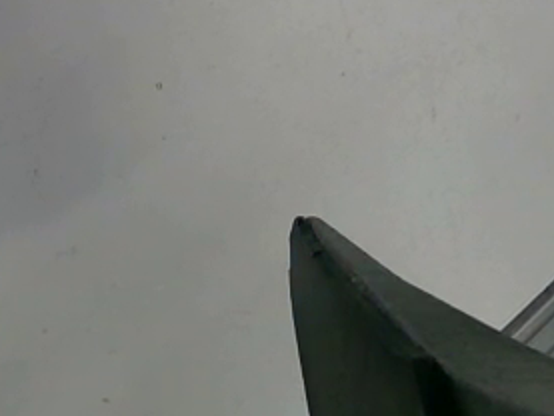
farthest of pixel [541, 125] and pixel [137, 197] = pixel [541, 125]
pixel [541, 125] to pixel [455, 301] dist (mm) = 118
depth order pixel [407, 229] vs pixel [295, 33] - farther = pixel [407, 229]
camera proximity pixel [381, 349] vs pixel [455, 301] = pixel [381, 349]
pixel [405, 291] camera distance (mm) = 110
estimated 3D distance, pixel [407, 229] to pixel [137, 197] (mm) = 177
